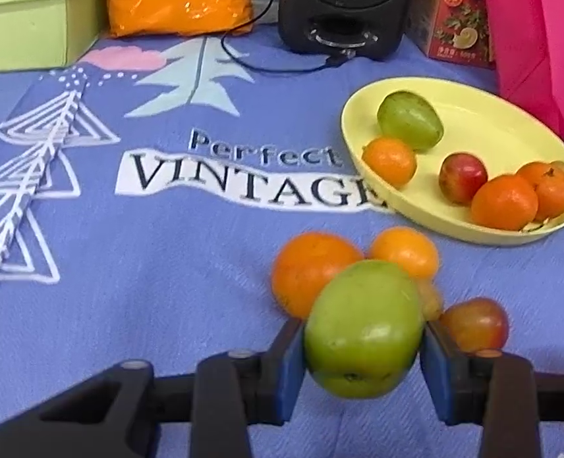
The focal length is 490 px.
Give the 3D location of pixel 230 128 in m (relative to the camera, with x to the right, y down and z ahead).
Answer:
(-0.037, -0.070, 0.341)

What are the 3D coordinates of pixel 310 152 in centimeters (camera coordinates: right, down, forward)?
(1.9, -5.2, 33.2)

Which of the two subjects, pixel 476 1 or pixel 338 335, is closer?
pixel 338 335

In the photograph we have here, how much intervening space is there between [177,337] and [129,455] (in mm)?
145

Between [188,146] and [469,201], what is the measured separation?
0.182 metres

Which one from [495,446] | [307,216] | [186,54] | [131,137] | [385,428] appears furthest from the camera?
[186,54]

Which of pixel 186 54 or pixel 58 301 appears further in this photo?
pixel 186 54

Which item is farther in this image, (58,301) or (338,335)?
(58,301)

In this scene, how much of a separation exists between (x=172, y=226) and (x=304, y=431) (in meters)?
0.130

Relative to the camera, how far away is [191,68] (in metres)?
0.406

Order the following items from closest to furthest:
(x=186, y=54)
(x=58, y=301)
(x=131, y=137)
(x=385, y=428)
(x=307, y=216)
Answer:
1. (x=385, y=428)
2. (x=58, y=301)
3. (x=307, y=216)
4. (x=131, y=137)
5. (x=186, y=54)

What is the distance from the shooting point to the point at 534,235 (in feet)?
0.869

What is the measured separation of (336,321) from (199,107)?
10.11 inches

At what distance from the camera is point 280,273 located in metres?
0.221

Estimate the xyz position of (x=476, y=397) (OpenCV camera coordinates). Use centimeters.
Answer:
(4.1, 3.7, 9.6)

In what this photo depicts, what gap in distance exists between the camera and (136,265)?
0.775ft

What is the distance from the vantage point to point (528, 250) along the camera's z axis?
27.3 centimetres

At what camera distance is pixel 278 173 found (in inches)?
12.38

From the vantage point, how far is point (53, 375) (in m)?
0.184

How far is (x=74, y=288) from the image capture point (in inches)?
8.74

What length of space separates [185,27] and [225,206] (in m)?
0.255

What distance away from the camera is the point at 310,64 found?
1.415 ft

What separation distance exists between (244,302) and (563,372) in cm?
15.8
